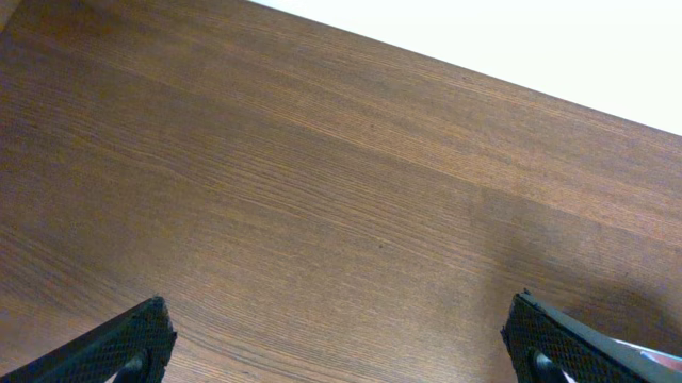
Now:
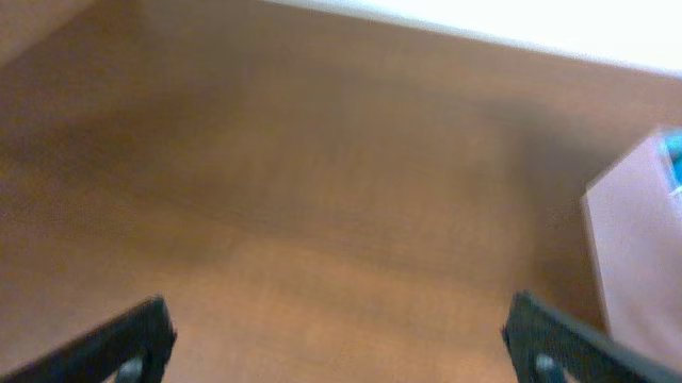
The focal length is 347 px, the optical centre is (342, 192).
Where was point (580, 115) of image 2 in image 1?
[562, 223]
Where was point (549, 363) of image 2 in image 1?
on the gripper
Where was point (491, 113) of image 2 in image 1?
[472, 221]
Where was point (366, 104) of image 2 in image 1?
[342, 209]
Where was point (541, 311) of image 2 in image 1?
on the gripper
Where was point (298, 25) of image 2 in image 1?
[272, 73]
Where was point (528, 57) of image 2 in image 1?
[529, 133]
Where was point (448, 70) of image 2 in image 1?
[436, 155]
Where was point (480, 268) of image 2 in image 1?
out of view
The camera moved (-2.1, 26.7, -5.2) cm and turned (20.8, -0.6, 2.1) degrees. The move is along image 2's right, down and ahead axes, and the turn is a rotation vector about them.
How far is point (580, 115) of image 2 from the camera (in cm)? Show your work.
In image 1: (562, 223)
Lens distortion: small
With the camera's turn undone = (562, 223) rotated by (-20.8, 0.6, -2.1) degrees = (594, 352)
Disparity in y = 352 - 115 = 237 px
Pixels from centre = 352 - 192 = 160 px
Depth = (focal length · move down - pixels from centre · move ahead) / disparity = (347 · 26.7 - 160 · (-5.2)) / 237 = (9264.9 - (-832)) / 237 = 10096.9 / 237 = 42.6 cm
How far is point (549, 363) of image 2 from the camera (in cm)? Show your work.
In image 1: it moves with the camera, so can't triangulate
Depth ≈ 7.9 cm
